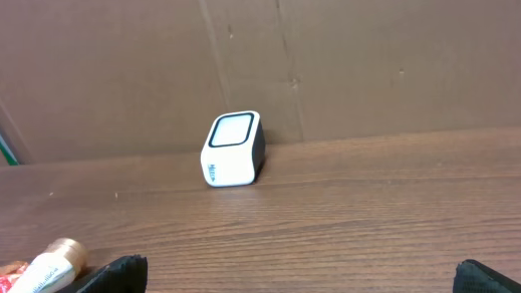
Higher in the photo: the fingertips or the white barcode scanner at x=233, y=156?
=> The white barcode scanner at x=233, y=156.
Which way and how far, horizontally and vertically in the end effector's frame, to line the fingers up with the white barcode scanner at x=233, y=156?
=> Left: 10.9 centimetres, down: 14.5 centimetres.
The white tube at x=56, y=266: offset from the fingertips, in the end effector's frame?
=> Left: 27.3 centimetres, down: 19.2 centimetres, forward: 20.2 centimetres.
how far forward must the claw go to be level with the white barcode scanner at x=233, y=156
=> 39.7 centimetres.
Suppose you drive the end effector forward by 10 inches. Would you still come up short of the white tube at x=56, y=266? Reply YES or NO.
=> NO.
